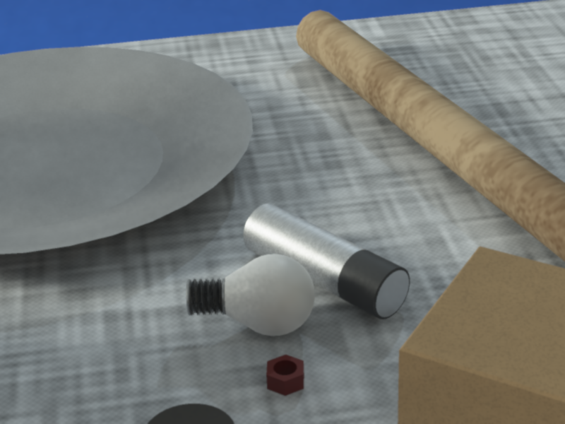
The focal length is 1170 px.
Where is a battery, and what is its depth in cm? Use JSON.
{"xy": [330, 260], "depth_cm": 44.2}
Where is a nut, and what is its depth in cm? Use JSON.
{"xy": [285, 374], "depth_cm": 41.4}
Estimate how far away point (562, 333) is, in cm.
31.9
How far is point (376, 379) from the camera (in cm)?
41.0
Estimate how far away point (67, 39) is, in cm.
283.0
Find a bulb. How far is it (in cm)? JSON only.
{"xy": [258, 295], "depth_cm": 41.6}
